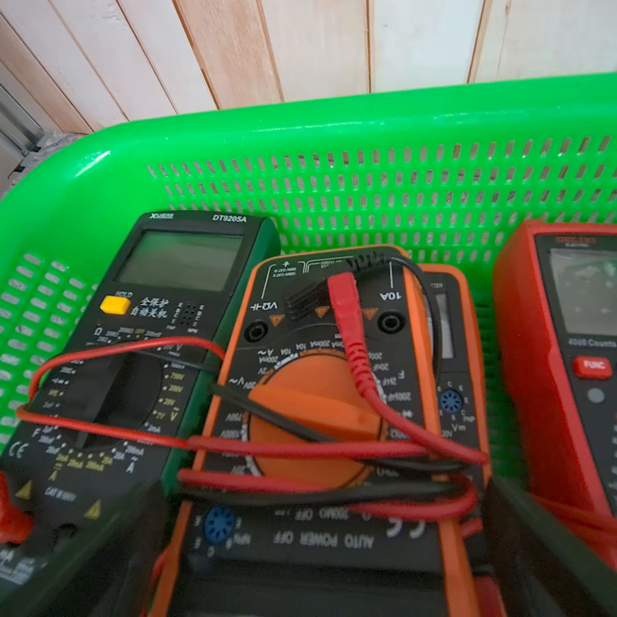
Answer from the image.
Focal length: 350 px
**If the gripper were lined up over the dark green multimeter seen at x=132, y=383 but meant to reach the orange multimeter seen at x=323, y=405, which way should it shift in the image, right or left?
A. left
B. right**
B

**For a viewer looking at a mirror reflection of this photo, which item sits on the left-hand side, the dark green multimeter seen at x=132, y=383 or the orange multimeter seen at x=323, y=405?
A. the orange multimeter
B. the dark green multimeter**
A

